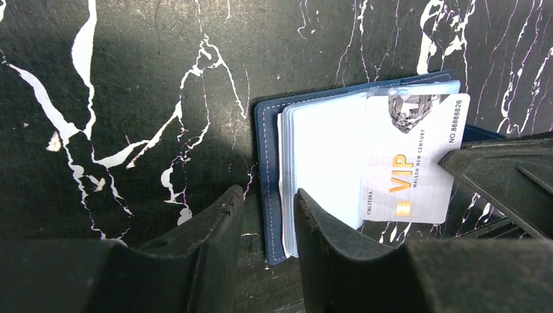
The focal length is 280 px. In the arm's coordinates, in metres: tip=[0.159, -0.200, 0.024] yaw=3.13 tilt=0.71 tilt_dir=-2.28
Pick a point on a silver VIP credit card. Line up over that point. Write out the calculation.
Silver VIP credit card: pixel (411, 163)
Where the gripper would land: (261, 187)
Offset right in the image ≈ 0.089 m
Offset up in the image ≈ 0.007 m
Image right, in the arm's axes = (cos(yaw), sin(yaw)) = (cos(3.13), sin(3.13)) = (-1.000, 0.012)
Image up, in the arm's axes = (-sin(yaw), cos(yaw)) = (-0.012, -1.000)
Move = offset right · image right + offset up · image up = 0.089 · (-1.000, 0.012) + 0.007 · (-0.012, -1.000) = (-0.089, -0.006) m
New position = tip + move = (0.159, -0.200) + (-0.089, -0.006) = (0.070, -0.206) m
Distance to move = √((-0.089)² + (-0.006)²) = 0.089 m
Lined up before moving (within 0.02 m)? 0.089 ≥ 0.02, so no
